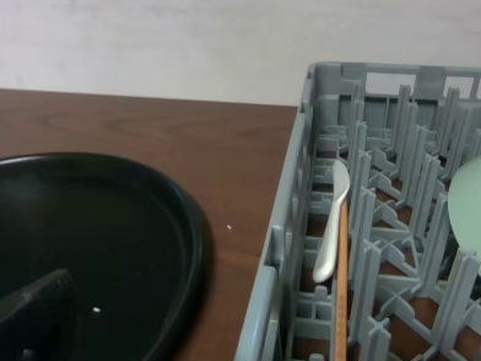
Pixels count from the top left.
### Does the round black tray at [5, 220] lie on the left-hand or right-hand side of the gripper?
Left

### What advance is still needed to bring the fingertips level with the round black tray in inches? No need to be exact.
~10 in

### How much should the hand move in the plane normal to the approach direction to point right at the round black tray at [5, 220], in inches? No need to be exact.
Left: 10 in and down: 6 in

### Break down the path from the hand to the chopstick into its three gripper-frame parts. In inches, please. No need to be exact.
Right: 1 in, down: 5 in and forward: 4 in

